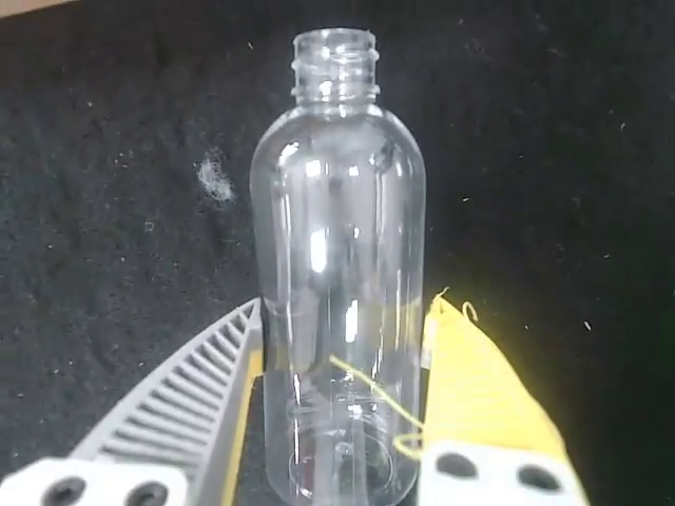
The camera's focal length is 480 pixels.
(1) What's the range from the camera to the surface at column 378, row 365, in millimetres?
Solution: roughly 116 mm
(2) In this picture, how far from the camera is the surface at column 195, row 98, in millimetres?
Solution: roughly 148 mm
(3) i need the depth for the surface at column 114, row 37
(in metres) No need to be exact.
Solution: roughly 0.15 m
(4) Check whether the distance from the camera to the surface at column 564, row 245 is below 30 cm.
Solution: yes
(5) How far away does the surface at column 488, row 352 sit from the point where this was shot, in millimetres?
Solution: roughly 105 mm
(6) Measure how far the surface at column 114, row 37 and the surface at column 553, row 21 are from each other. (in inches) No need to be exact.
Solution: roughly 5 in
